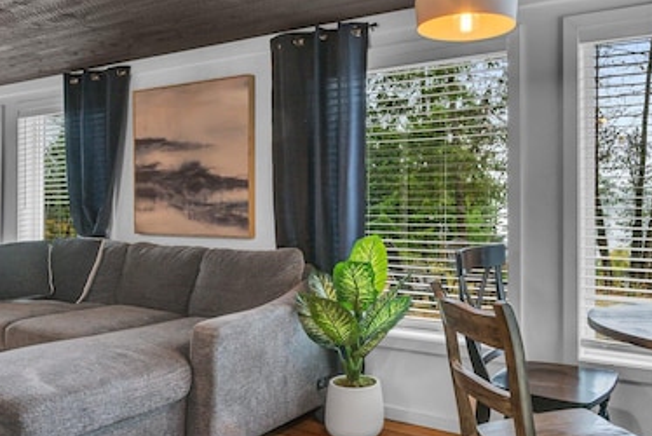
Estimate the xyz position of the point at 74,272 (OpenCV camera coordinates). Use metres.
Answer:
(-1.79, 0.39, 4.38)

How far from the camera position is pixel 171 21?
3605 millimetres

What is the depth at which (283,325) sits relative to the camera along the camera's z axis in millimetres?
3111

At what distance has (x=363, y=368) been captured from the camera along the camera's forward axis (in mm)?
3518

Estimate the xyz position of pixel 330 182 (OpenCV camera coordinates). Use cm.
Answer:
(3, -21, 348)

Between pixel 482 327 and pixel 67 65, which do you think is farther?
pixel 67 65

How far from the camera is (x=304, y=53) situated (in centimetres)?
359

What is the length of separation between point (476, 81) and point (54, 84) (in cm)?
377

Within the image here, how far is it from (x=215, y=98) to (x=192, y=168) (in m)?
0.53

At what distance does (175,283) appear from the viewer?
3915mm

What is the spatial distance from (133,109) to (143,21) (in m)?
1.18

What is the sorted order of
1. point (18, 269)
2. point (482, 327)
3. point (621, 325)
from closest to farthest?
point (482, 327) → point (621, 325) → point (18, 269)

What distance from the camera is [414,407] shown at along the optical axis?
3.31 meters

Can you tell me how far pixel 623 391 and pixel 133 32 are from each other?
348cm

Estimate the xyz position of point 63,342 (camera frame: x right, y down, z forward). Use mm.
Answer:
(-1253, 596, 2949)

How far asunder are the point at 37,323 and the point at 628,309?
3138mm

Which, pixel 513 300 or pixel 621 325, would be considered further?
pixel 513 300

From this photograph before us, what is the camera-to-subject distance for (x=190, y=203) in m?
4.35

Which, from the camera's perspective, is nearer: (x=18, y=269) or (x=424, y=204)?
(x=424, y=204)

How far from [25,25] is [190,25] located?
3.24 ft

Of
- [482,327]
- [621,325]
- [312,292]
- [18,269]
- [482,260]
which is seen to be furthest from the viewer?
[18,269]

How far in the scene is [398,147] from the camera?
348 cm

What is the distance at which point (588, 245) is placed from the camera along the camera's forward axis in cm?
284
